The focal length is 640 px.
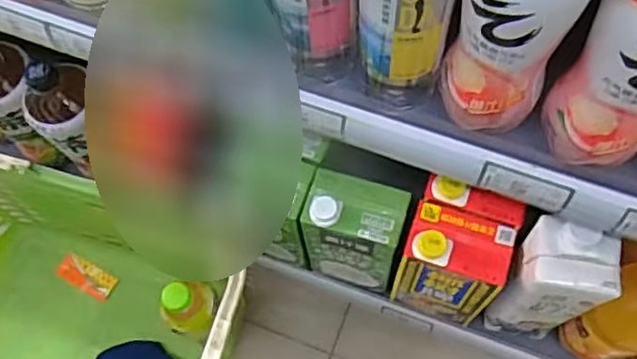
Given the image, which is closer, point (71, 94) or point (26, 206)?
point (71, 94)

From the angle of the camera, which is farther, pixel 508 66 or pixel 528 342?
pixel 528 342

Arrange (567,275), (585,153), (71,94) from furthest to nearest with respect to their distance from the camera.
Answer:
1. (71,94)
2. (567,275)
3. (585,153)

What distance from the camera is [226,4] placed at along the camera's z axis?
59.2 cm

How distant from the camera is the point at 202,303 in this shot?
70.9 cm

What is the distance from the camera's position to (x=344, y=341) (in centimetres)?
86.5

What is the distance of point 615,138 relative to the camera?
39.1 cm

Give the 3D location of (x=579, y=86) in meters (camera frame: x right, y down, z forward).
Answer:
(0.155, -0.055, 0.381)

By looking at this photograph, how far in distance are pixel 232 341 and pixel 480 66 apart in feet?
1.92

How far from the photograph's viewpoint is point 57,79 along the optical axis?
0.66 metres

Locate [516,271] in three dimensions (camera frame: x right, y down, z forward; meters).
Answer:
(0.181, 0.084, 0.587)

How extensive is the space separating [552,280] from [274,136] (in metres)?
0.29

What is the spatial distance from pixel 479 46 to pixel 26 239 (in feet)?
2.59

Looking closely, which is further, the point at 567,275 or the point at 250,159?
the point at 250,159

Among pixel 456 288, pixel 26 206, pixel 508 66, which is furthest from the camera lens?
pixel 26 206

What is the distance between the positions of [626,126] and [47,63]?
55.8 centimetres

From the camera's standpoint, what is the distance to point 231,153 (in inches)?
25.70

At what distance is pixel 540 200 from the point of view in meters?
0.46

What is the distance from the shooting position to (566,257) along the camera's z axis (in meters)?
0.54

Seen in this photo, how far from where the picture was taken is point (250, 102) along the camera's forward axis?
0.63 meters

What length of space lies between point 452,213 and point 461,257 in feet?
0.14

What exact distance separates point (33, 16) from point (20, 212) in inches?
16.86

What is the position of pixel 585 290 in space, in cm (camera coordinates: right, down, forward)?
(22.2, 9.2, 53.2)
